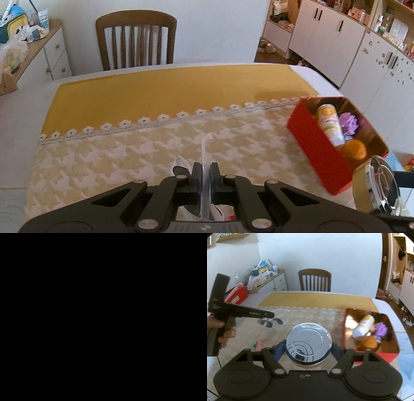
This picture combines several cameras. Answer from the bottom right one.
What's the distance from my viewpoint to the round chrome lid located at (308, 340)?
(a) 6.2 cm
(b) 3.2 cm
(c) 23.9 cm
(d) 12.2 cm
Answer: (d)
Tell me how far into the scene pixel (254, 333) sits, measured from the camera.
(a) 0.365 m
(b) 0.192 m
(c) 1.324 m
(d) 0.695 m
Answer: (a)
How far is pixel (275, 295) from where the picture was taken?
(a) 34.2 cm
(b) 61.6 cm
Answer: (b)
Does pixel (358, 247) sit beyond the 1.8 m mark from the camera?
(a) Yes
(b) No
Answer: (b)
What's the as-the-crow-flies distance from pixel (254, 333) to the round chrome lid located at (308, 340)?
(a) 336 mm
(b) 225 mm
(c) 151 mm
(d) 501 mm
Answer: (a)
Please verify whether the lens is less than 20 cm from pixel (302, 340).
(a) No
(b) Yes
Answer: (b)
